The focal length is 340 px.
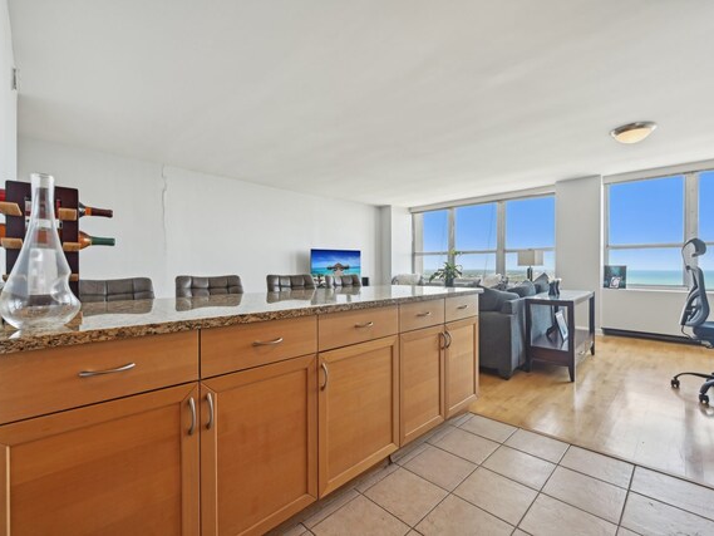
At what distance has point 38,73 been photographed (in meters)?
2.45

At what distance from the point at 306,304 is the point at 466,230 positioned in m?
6.63

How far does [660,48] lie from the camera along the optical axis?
2.03 m

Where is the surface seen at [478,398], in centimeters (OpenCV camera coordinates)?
(94, 100, 257)

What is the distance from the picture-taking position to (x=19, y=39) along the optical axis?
2.08 metres

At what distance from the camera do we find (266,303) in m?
1.49

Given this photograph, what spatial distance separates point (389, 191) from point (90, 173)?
14.5ft

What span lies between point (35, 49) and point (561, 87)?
141 inches

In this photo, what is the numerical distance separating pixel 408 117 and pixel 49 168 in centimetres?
408

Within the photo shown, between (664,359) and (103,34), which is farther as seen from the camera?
(664,359)

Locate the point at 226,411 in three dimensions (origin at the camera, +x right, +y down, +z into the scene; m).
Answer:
(-0.42, 0.46, 1.09)

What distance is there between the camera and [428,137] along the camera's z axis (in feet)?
11.7

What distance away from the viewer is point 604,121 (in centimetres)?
308

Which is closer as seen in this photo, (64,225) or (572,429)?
(64,225)

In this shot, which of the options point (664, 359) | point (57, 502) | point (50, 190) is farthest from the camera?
point (664, 359)

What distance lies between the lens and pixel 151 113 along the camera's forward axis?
3.10 meters

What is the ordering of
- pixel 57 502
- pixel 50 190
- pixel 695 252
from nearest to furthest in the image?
1. pixel 57 502
2. pixel 50 190
3. pixel 695 252

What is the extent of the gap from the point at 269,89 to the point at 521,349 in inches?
128

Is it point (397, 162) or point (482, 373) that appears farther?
point (397, 162)

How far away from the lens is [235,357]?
111 centimetres

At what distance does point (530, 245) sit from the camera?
20.7 feet

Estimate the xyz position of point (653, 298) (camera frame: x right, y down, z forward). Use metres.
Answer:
(4.19, 0.42, 4.66)

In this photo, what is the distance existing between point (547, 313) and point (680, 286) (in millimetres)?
2587
